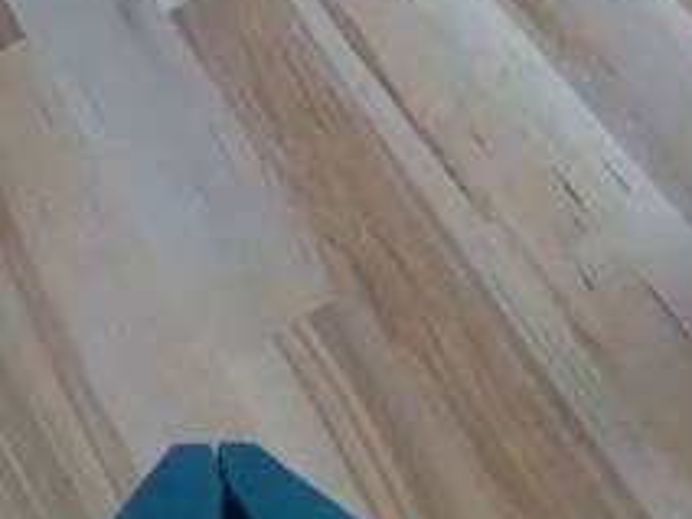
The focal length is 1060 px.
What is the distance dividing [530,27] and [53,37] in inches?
6.04

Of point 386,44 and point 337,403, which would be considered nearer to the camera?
point 337,403

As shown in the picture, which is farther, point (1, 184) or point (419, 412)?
point (1, 184)

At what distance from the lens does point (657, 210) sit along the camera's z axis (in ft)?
1.072

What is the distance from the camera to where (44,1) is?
1.179ft

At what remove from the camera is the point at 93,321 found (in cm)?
31.0

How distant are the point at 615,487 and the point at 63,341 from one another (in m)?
0.156

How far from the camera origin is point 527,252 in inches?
12.62

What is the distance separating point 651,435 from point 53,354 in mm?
165

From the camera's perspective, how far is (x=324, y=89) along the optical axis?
1.127ft

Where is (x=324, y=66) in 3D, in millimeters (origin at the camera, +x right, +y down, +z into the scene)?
(-8, -61, 347)

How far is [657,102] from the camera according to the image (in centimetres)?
34.1

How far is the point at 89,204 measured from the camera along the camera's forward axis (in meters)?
0.326

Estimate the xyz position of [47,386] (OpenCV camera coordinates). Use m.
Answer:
(-0.088, 0.037, 0.302)

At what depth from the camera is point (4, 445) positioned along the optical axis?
0.965ft

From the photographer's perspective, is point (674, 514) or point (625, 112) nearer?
point (674, 514)

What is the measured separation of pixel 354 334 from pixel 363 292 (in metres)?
0.013

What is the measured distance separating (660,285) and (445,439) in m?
0.074

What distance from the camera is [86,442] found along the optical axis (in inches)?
11.61

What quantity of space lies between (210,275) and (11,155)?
80mm

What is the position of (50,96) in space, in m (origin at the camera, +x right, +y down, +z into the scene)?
(-0.098, -0.054, 0.343)
